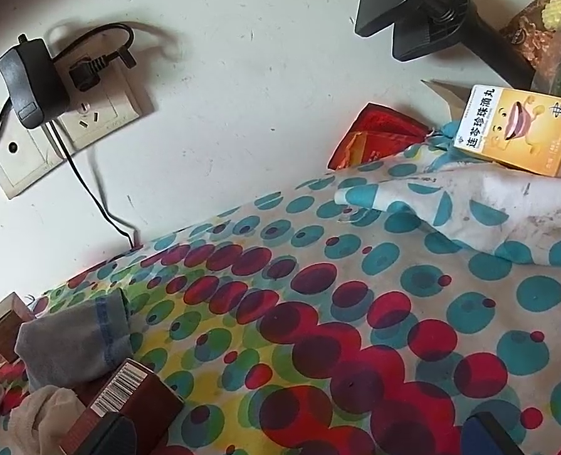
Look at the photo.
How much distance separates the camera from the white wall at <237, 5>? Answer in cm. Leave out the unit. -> 28
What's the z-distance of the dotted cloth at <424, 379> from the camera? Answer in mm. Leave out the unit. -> 145
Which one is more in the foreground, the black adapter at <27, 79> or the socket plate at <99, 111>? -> black adapter
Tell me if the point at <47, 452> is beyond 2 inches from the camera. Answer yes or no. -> Yes
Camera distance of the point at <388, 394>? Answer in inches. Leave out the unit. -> 6
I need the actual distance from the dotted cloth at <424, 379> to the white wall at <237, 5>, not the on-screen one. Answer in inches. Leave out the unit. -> 12
